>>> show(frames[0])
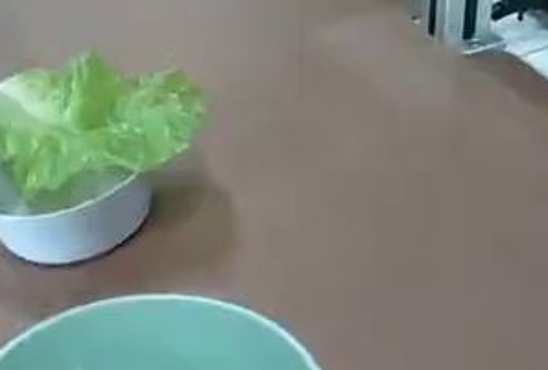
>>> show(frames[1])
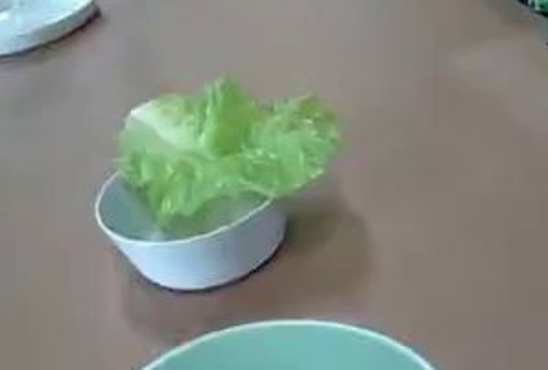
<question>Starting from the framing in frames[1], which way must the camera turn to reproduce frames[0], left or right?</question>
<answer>Right</answer>
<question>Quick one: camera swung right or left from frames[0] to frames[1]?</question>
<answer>Left</answer>
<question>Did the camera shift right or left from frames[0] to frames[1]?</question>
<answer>Left</answer>
